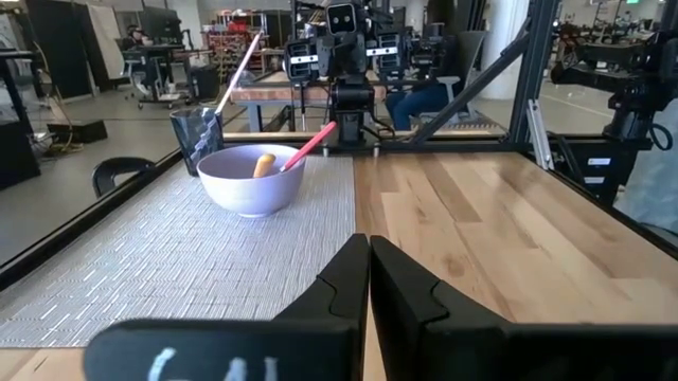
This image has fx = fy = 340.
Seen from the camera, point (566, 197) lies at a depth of 53.1 cm.
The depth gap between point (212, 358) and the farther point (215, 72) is 442.3 cm.
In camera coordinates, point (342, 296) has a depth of 6.6 cm.
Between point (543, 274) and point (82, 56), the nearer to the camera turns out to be point (543, 274).
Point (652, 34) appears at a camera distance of 65.7 cm.
